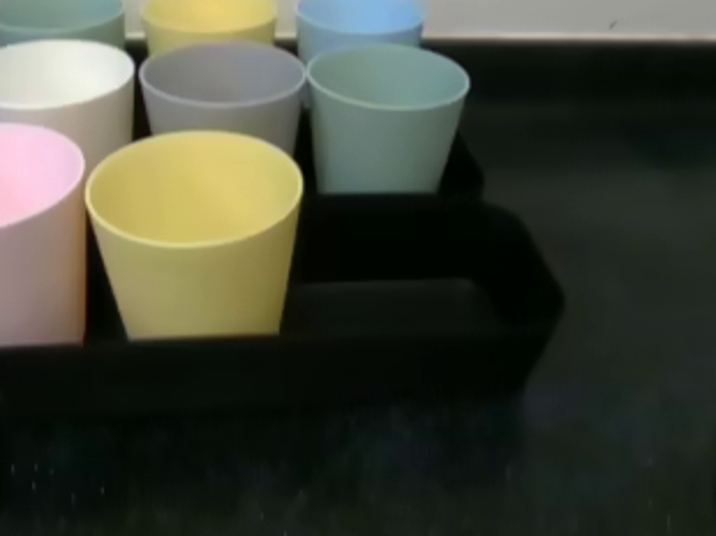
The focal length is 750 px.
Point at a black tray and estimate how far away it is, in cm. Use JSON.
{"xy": [423, 292], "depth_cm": 34.7}
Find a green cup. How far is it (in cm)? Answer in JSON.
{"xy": [382, 118], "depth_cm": 31.9}
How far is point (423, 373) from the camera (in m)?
0.282
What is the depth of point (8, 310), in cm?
25.4
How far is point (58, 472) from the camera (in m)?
0.260
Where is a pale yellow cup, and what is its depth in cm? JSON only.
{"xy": [192, 195], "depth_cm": 29.5}
